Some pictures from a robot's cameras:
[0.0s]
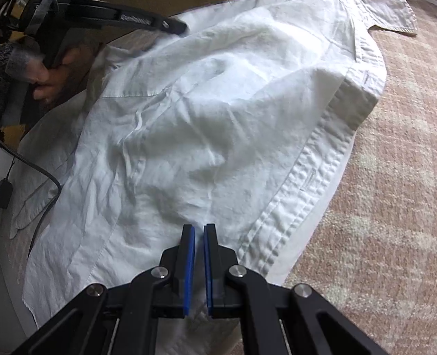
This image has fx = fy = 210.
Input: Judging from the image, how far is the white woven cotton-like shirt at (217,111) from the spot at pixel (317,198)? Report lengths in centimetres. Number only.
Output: 8.3
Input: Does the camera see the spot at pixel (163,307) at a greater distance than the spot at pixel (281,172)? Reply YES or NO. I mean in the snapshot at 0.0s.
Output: NO
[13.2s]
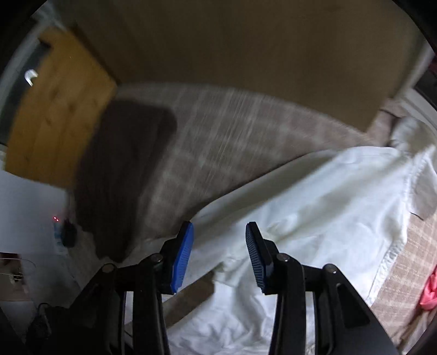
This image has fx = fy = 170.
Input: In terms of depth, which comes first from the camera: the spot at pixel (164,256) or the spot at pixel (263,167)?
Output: spot at pixel (164,256)
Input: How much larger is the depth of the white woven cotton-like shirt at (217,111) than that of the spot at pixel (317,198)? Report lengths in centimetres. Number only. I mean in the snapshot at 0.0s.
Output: 2.3
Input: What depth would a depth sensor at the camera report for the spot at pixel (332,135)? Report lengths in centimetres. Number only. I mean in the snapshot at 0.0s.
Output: 11.8
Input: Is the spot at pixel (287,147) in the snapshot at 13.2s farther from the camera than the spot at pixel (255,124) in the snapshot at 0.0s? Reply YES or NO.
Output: YES
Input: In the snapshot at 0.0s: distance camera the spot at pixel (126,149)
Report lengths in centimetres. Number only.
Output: 15.4
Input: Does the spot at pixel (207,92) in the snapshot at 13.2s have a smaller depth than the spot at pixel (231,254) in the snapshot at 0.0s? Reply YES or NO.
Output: NO
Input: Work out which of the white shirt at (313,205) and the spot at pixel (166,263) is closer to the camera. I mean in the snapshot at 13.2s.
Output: spot at pixel (166,263)
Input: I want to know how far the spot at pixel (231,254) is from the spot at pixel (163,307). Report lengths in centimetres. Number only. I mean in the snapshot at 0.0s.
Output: 4.1
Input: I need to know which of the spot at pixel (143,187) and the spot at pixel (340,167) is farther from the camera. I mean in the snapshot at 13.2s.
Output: spot at pixel (143,187)
